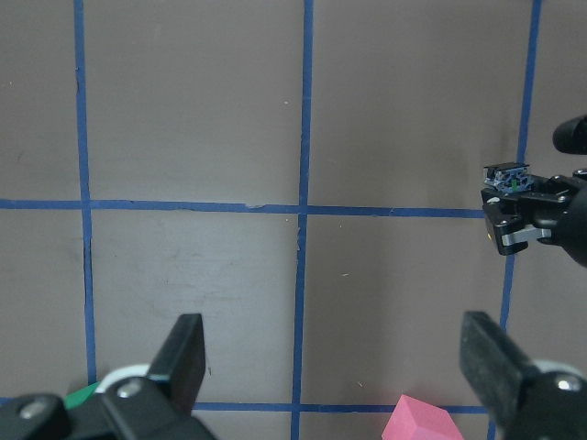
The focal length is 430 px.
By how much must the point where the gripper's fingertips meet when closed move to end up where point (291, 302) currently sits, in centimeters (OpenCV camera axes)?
(-2.3, 5.7, 33.4)

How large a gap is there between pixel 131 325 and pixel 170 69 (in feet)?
0.953

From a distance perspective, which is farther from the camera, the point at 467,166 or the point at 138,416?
the point at 467,166

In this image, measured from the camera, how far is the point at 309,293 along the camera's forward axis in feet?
1.616

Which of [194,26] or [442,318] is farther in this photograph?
[442,318]

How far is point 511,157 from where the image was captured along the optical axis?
1.556 feet

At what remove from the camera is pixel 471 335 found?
0.135 m

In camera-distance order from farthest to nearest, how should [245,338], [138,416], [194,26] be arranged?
[245,338], [194,26], [138,416]

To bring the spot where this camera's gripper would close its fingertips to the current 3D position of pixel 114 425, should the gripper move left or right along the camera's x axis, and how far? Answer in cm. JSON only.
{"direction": "left", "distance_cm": 5.0}

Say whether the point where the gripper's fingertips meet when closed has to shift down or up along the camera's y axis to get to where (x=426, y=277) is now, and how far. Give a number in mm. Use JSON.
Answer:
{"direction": "down", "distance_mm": 29}

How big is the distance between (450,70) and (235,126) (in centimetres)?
23.9

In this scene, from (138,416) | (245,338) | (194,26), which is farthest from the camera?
(245,338)

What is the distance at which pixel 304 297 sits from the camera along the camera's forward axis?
49.3 centimetres

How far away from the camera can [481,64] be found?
46.0 cm

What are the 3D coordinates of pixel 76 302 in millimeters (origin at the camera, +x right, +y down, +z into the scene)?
(-256, 95, 488)

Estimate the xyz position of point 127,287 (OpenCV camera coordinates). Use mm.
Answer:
(-196, 78, 487)

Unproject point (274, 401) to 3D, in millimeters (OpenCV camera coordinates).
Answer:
(-31, 219, 511)

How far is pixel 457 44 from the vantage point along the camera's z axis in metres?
0.456

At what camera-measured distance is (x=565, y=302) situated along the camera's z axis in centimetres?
50.0

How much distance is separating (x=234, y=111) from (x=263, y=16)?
0.103 m

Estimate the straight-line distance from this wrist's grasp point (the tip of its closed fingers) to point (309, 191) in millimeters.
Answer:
324

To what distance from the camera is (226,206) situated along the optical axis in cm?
47.6

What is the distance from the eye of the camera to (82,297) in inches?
19.21

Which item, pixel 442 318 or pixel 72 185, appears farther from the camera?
pixel 442 318

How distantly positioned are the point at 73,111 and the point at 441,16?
0.404 m

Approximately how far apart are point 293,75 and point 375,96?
9.0 centimetres

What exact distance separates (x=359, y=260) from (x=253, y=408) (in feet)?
0.715
